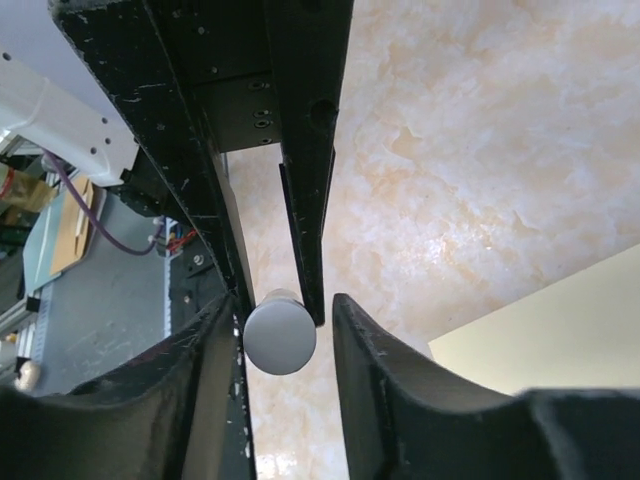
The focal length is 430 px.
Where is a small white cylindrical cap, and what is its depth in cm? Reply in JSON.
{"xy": [278, 337], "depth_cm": 11.3}
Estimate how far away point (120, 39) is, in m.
0.099
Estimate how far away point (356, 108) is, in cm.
50.2
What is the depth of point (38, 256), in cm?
90.5
